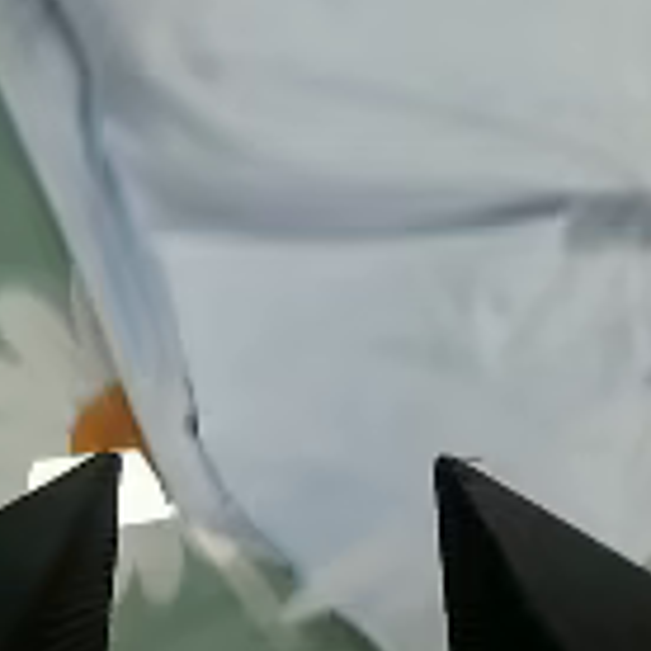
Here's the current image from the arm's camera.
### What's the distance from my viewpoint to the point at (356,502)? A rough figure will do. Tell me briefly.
14 inches, roughly.

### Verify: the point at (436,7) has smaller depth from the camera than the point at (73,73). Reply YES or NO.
NO

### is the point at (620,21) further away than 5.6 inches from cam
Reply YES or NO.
YES

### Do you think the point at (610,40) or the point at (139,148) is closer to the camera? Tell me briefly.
The point at (139,148), it seems.

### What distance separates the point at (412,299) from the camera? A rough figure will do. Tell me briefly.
13 inches, roughly.

